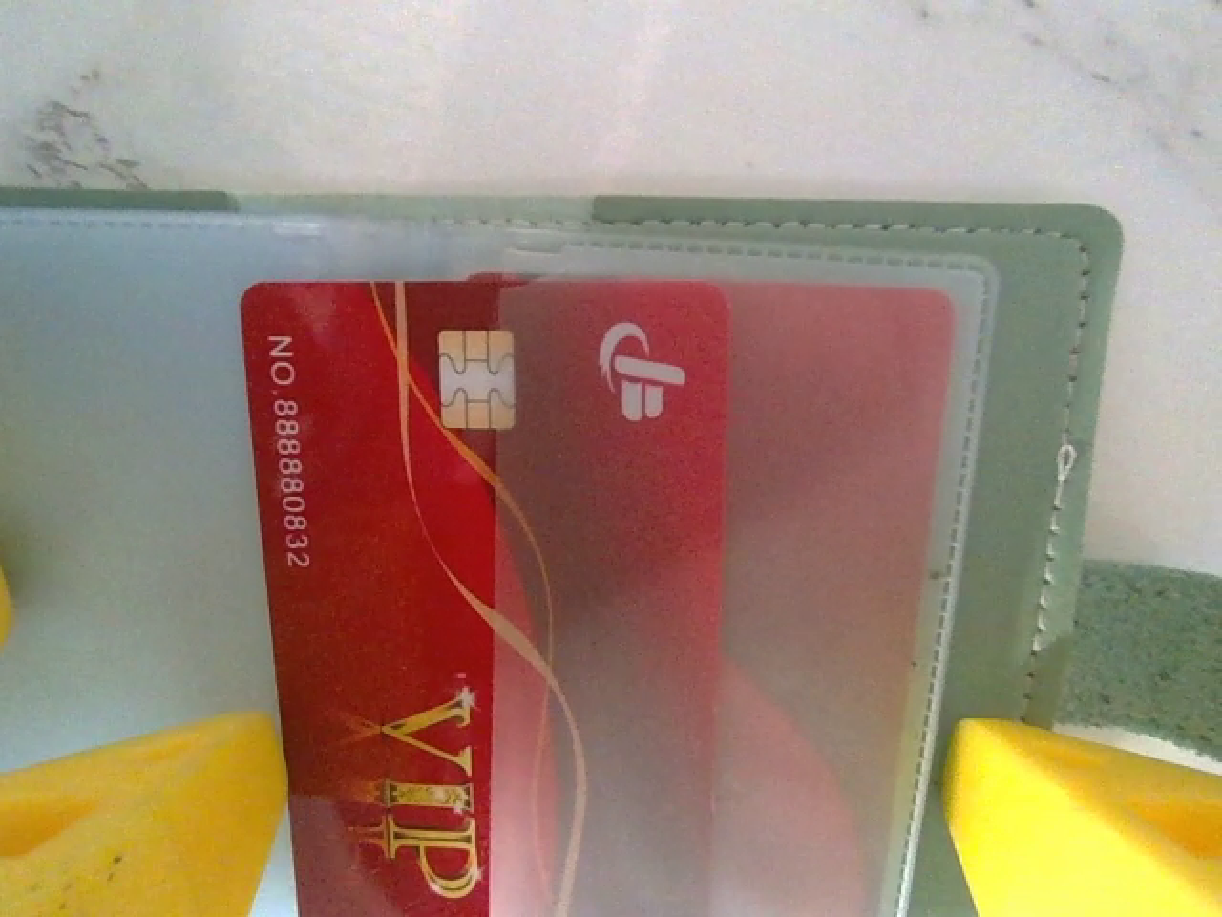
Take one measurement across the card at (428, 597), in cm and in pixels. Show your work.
Real span: about 5.4 cm
Edges: (270, 597), (720, 597)
Span in pixels = 720 - 270 = 450 px
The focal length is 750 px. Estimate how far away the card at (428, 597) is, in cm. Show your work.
Depth = focal length * real span / span in pixels = 750 * 5.4 / 450 = 9.0 cm
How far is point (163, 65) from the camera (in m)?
0.090
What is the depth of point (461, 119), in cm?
8.9
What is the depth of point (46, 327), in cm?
9.2
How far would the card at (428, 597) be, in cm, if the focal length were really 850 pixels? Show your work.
Depth = focal length * real span / span in pixels = 850 * 5.4 / 450 = 10.2 cm
